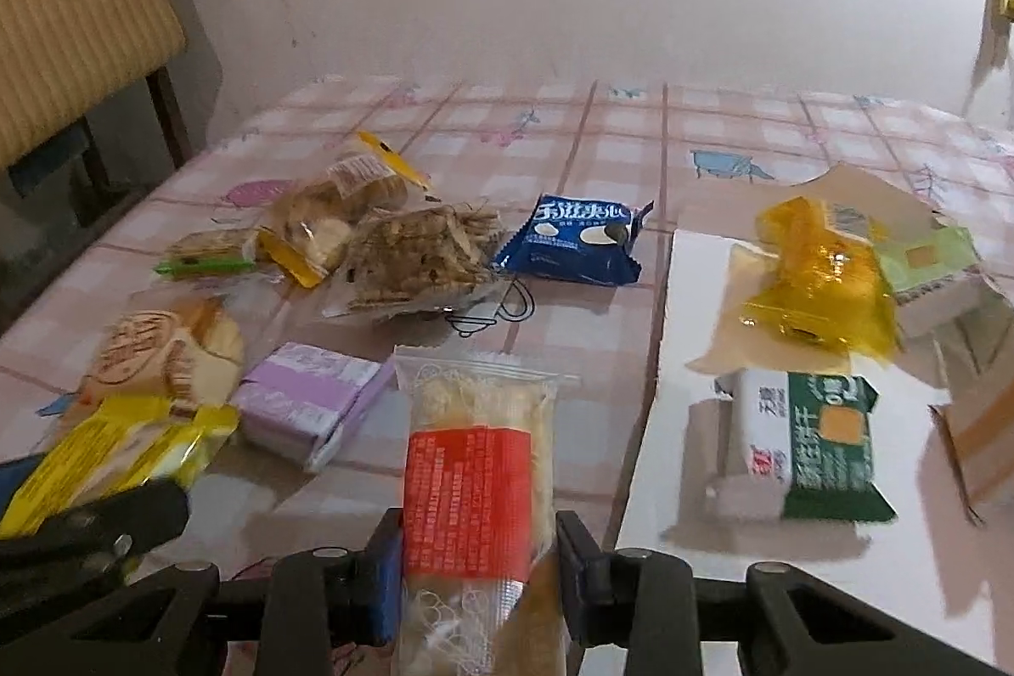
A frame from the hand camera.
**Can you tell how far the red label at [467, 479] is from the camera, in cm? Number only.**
13.5

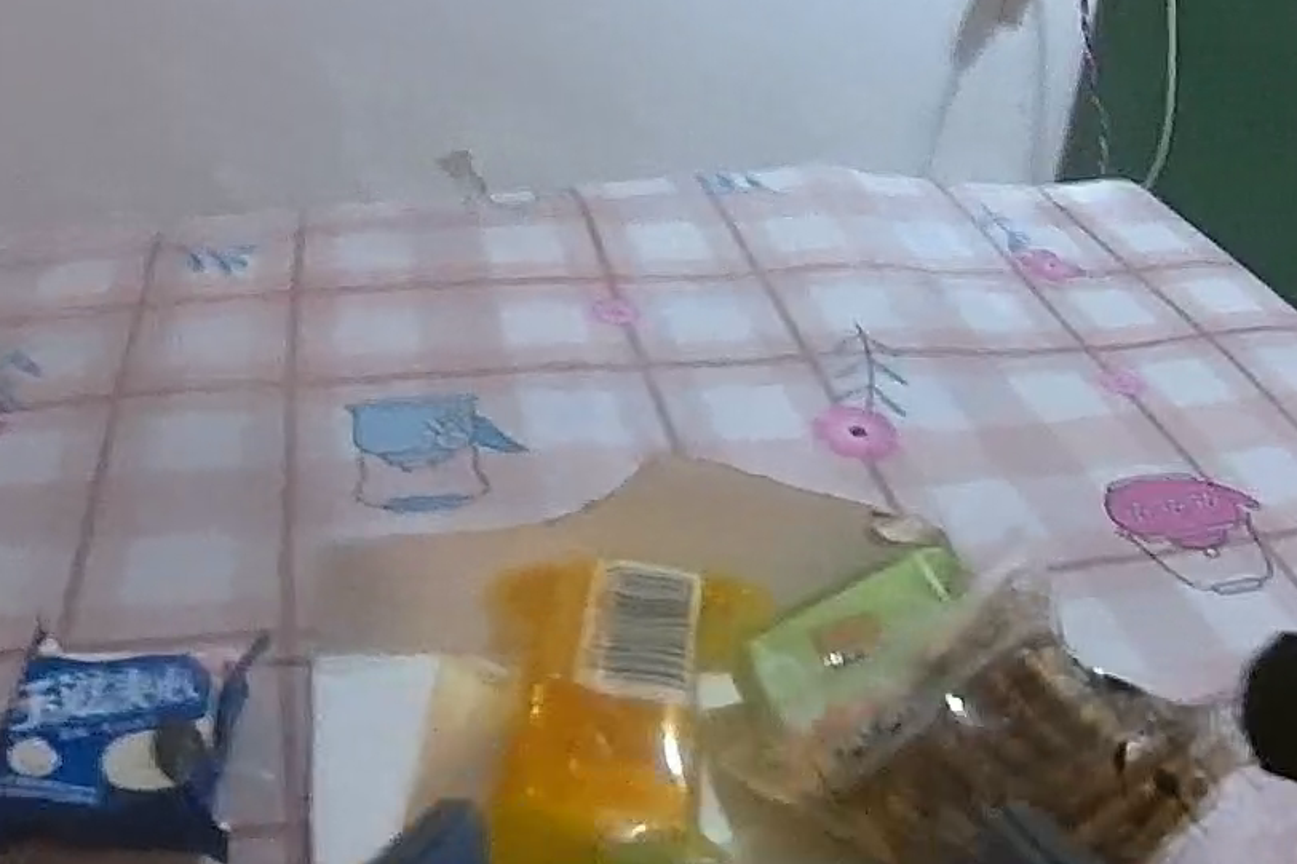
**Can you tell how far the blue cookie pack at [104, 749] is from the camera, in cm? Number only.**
23.4

